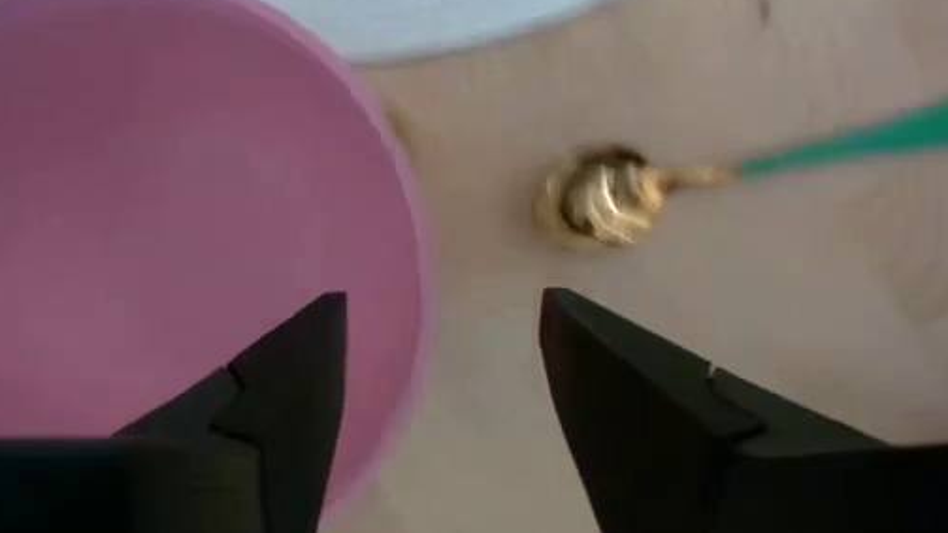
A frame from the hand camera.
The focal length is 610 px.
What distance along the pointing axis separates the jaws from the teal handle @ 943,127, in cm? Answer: 11.1
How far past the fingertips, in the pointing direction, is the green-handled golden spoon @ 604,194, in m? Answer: 0.100
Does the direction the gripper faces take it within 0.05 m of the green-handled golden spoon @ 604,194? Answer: No
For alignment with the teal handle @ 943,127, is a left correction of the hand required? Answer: No
